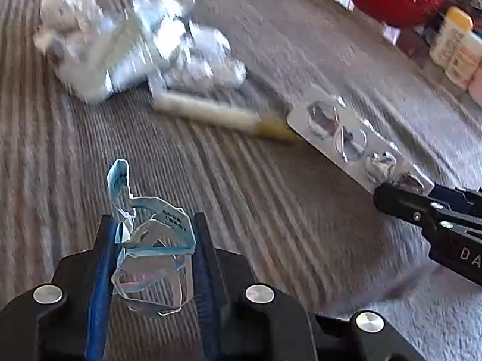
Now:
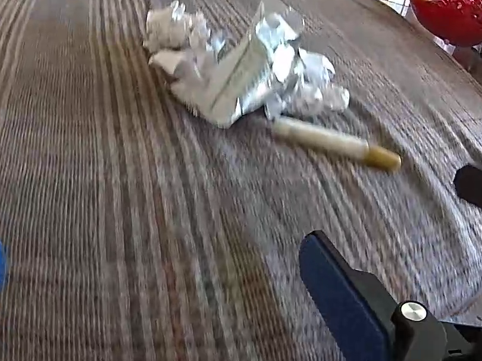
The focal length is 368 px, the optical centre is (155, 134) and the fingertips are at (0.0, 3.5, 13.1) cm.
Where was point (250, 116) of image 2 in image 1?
[133, 93]
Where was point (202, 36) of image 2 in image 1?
[91, 18]
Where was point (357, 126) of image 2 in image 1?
[255, 100]
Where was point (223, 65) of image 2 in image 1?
[102, 42]
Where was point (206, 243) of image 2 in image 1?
[61, 217]
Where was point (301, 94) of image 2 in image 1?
[188, 69]
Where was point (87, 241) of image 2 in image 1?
out of view
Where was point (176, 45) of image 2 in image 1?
[65, 28]
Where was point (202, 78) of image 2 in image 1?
[76, 56]
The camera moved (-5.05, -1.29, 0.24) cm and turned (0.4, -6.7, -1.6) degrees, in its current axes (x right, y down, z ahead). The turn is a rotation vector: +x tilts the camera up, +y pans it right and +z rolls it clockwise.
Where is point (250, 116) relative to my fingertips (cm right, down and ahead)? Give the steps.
Match in image 1: (133, 93)
Lens distortion: small
With the camera's turn undone = (133, 93) rotated by (-0.4, 6.7, 1.6) degrees = (177, 96)
Disparity in x = 177 − 250 = -73 px
Pixels from centre = 177 − 155 = 22 px
Depth = (focal length × move right − pixels from centre × move ahead) ÷ disparity = (368 × (-5.05) − 22 × 0.24) ÷ (-73) = (-1858.4 − 5.28) ÷ (-73) = -1863.68 ÷ (-73) = 25.5 cm
Right of the camera ≈ 6.8 cm
Down from the camera ≈ -1.3 cm
Offset = (right, down, depth) − fingertips = (6.8, -1.3, 25.5) − (0.0, 3.5, 13.1) = (6.8, -4.8, 12.4) cm
Would closing now pinch that exact spot? no
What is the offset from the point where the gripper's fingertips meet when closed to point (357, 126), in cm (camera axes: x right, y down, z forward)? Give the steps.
Match in image 1: (255, 100)
Lens distortion: too large to triangulate
Estimated depth ≈ 25.6 cm
Right of the camera ≈ 15.8 cm
Down from the camera ≈ -0.6 cm
Offset = (right, down, depth) − fingertips = (15.8, -0.6, 25.6) − (0.0, 3.5, 13.1) = (15.8, -4.1, 12.5) cm
Would closing now pinch that exact spot? no
